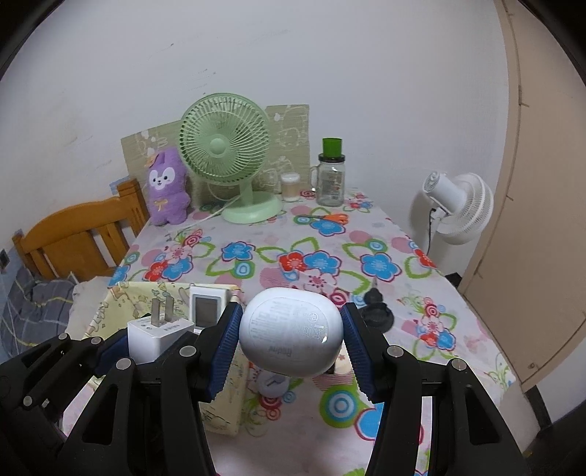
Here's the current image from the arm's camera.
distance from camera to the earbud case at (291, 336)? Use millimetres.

99mm, roughly.

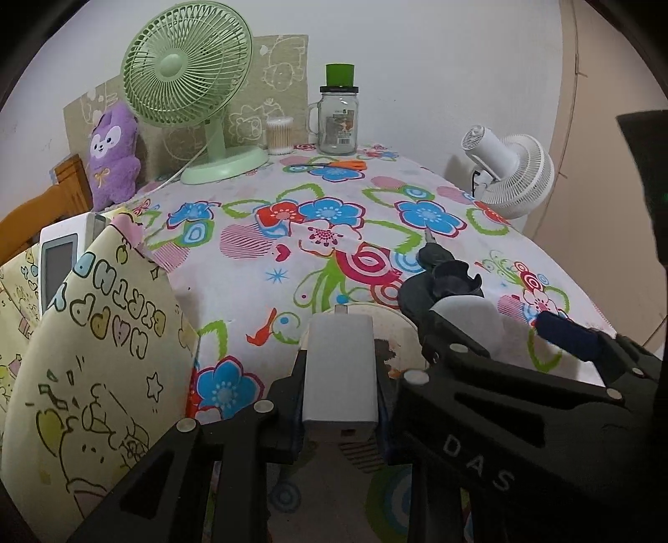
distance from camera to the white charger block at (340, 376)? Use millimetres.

86mm, roughly.

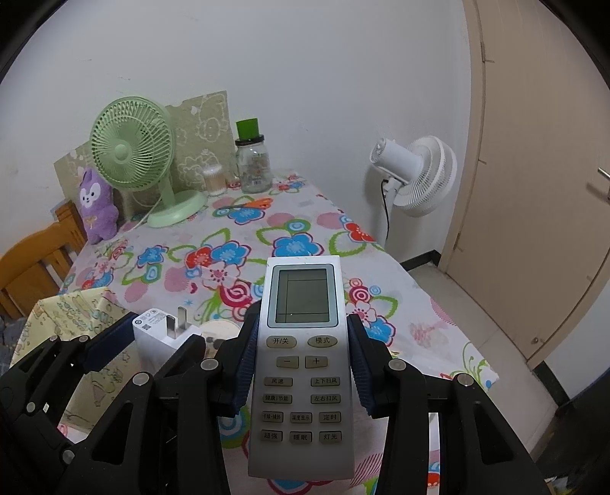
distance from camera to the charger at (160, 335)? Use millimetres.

118mm, roughly.

